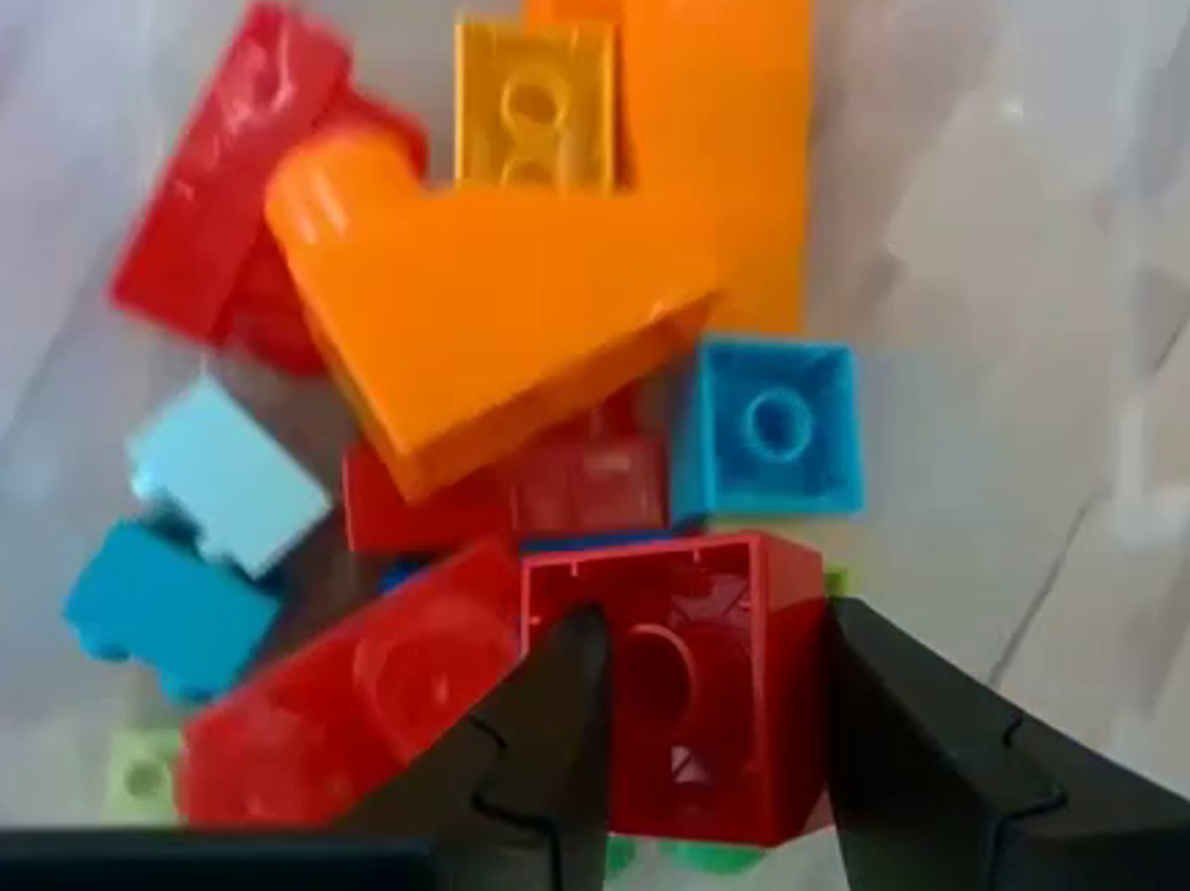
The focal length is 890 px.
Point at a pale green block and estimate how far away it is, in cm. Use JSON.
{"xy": [143, 747], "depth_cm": 18.5}
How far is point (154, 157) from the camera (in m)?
0.189
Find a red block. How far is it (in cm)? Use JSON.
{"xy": [711, 599], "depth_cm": 9.8}
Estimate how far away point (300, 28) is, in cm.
15.8
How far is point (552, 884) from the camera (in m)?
0.063
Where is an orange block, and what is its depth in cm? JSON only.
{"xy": [503, 297], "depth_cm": 14.4}
